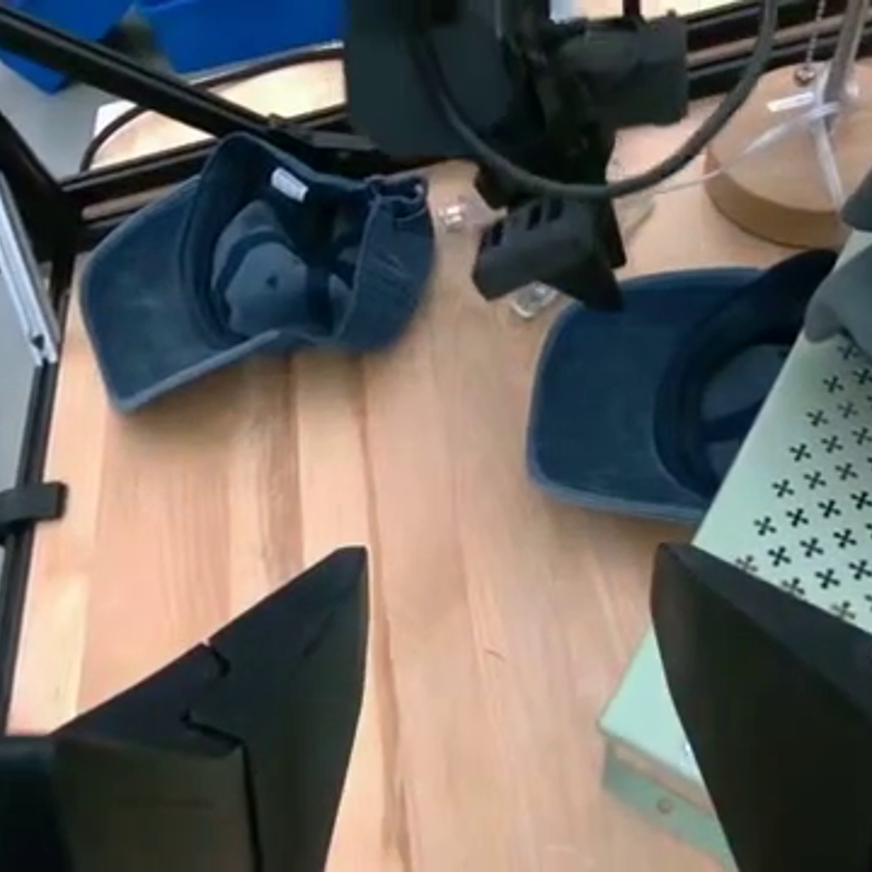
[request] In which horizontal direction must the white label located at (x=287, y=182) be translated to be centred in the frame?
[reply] Right
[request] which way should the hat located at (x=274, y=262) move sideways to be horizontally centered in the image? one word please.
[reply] Right
